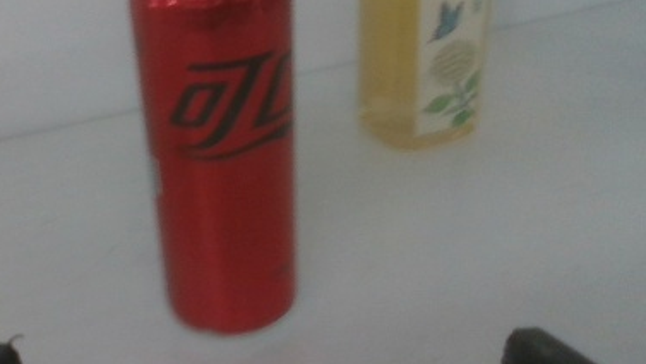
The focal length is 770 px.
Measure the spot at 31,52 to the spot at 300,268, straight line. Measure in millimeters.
243 mm
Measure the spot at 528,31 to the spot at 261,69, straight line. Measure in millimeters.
420 mm
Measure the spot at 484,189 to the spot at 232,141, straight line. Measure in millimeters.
197 mm
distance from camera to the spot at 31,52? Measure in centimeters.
48.0 cm
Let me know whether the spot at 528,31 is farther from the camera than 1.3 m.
no
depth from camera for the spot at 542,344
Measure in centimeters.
11.4 cm
